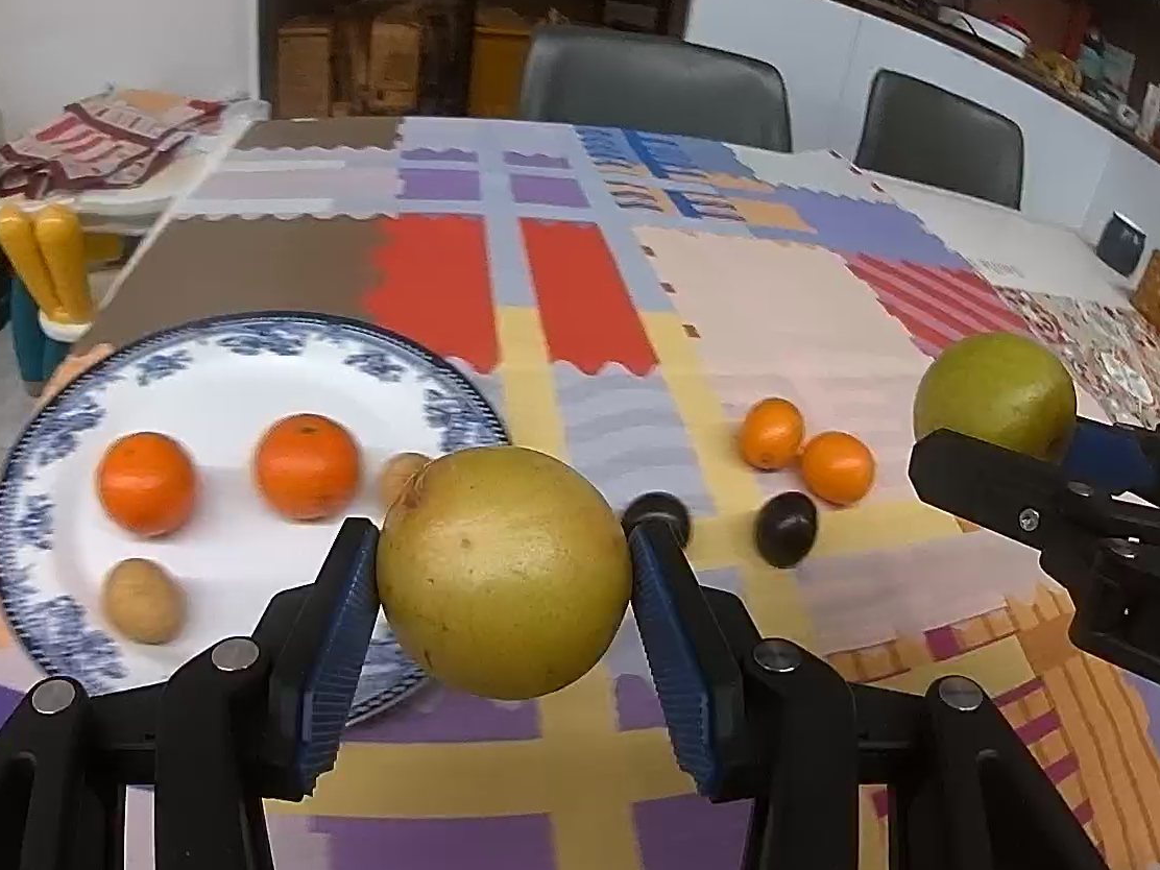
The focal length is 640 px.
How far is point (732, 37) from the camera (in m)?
1.072
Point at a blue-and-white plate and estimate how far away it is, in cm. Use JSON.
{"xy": [208, 384], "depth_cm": 28.0}
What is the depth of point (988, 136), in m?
0.834
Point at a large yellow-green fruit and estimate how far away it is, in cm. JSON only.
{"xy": [503, 558], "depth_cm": 10.3}
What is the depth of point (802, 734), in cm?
6.1
